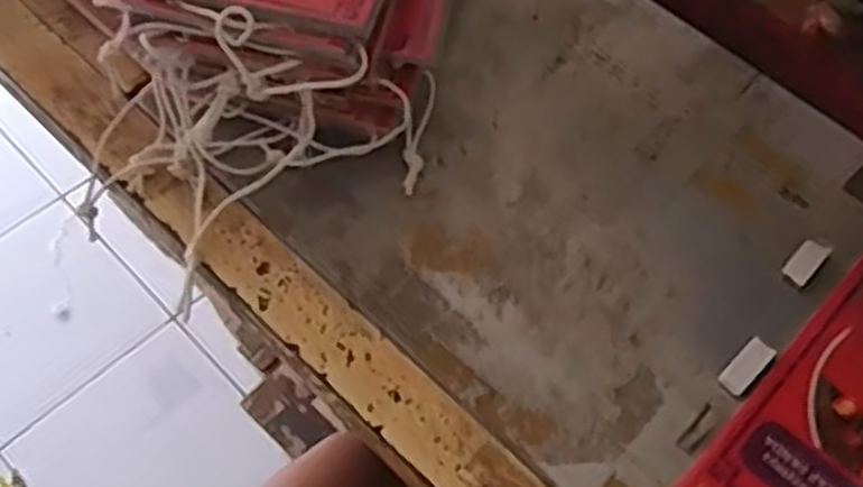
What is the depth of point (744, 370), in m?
0.405
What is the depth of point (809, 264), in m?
0.436
